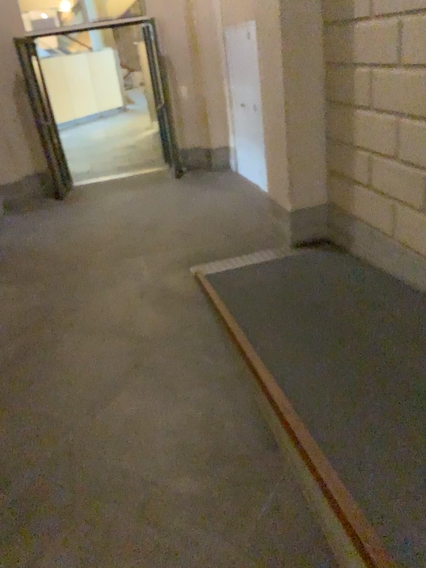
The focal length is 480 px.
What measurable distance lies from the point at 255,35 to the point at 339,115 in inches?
40.6

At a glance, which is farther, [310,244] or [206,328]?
[310,244]

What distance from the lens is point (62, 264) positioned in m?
4.70

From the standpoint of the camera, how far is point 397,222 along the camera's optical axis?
321cm

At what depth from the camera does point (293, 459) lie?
211 centimetres

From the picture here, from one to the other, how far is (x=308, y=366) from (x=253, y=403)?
14.1 inches

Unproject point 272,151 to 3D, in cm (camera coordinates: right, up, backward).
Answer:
(52, 109, -411)

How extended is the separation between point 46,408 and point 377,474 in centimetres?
185

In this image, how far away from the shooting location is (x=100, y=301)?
388cm

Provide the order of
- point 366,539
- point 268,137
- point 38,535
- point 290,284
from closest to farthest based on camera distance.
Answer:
point 366,539, point 38,535, point 290,284, point 268,137

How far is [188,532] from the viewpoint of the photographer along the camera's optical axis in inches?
76.2

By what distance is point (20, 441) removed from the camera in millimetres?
2537

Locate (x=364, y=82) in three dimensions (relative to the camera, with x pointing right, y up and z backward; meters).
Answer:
(1.02, 1.31, -3.21)

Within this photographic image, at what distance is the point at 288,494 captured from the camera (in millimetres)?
2025

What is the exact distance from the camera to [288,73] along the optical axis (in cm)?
375

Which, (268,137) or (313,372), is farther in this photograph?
(268,137)

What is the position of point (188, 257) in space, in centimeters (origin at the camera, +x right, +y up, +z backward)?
(-22, 19, -445)

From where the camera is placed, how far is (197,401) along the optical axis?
264cm

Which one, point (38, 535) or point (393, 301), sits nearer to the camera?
point (38, 535)

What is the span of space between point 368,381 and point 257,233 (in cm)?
265

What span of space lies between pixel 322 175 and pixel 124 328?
7.12ft

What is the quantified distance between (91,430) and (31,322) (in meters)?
1.49

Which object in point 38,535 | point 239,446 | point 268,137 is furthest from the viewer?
point 268,137
